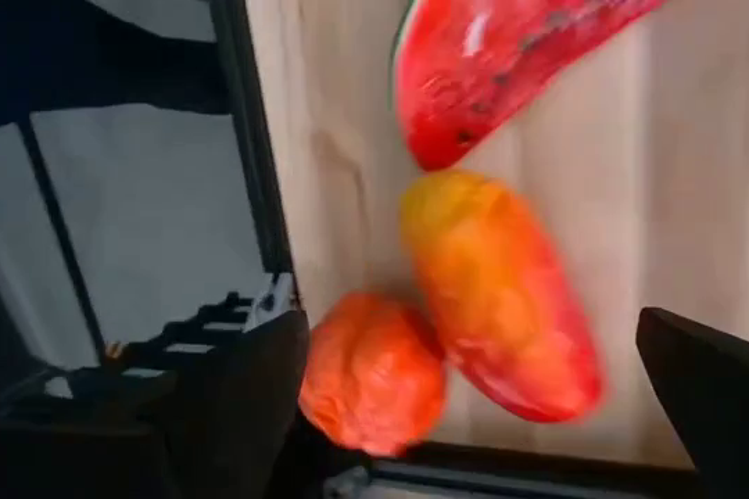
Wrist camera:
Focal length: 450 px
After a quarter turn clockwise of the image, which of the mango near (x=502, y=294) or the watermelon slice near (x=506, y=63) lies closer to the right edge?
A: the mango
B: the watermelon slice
B
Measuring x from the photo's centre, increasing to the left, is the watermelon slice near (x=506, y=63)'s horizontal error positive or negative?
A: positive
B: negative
B
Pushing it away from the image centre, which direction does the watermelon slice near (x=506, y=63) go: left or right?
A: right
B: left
A
